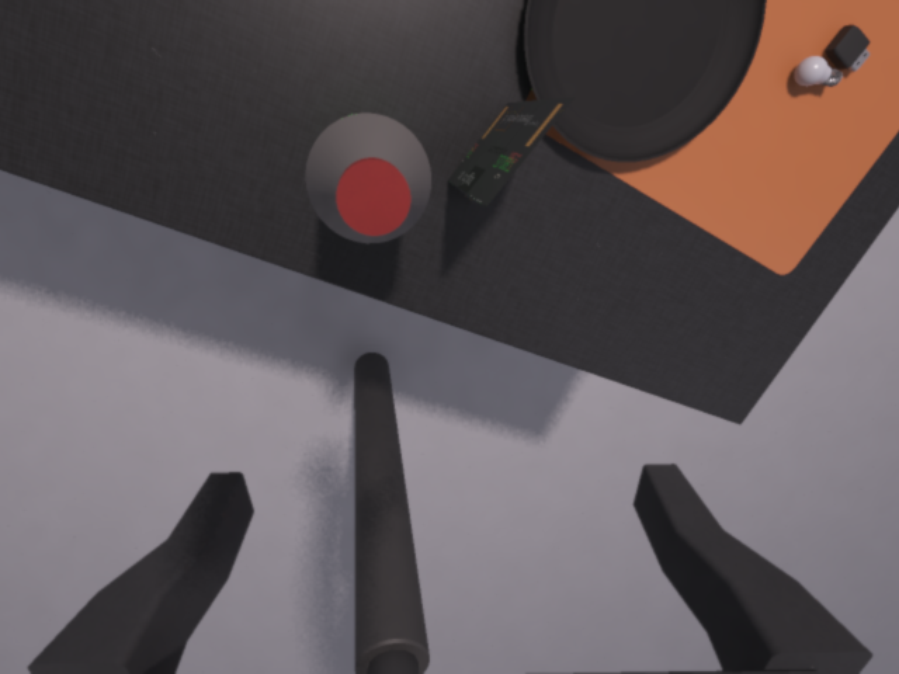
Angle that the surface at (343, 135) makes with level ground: 64°
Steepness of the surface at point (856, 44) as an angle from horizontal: 1°
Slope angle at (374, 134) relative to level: 64°
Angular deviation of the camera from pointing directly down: 26°
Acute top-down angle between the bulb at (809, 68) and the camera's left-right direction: 14°
